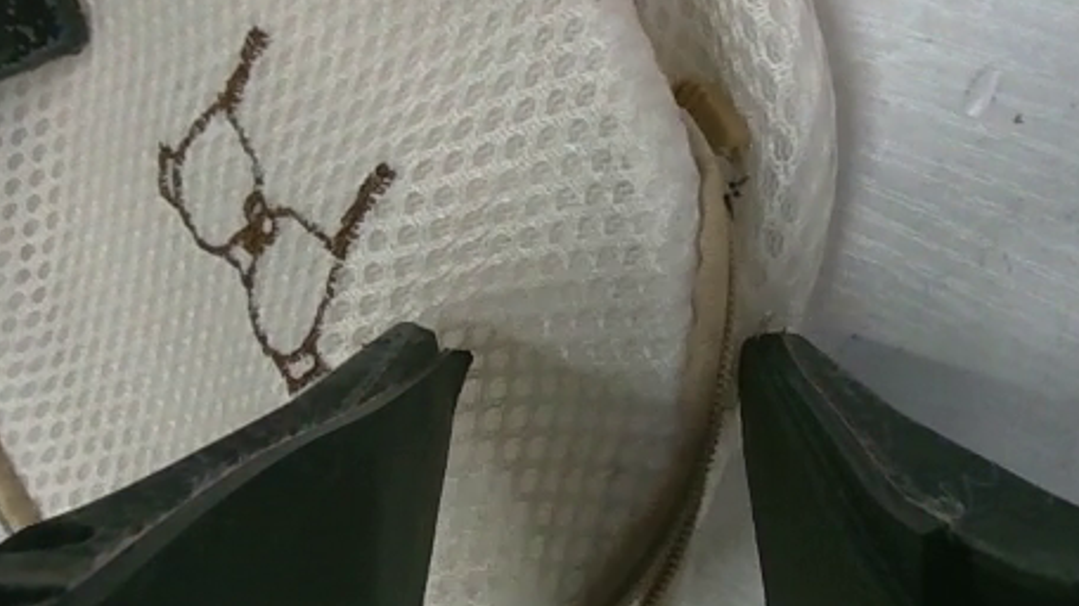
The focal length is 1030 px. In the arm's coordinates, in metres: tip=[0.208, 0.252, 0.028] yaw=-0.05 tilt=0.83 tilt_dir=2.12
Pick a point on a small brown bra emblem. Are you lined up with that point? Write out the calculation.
Small brown bra emblem: at (275, 223)
Going straight down, the gripper lands at: (591, 347)
Offset right in the image: about -0.060 m
Offset up in the image: about 0.012 m
Image right, in the arm's axes = (cos(yaw), sin(yaw)) = (cos(-0.05), sin(-0.05)) = (0.999, -0.050)
Image up, in the arm's axes = (-sin(yaw), cos(yaw)) = (0.050, 0.999)
Move = offset right * image right + offset up * image up = -0.060 * (0.999, -0.050) + 0.012 * (0.050, 0.999) = (-0.059, 0.015) m
Target = tip + move = (0.208, 0.252) + (-0.059, 0.015) = (0.149, 0.267) m
Length of the move = sqrt((-0.059)^2 + 0.015^2) = 0.061 m
Lined up (within 0.02 m)? 0.061 >= 0.02, so no
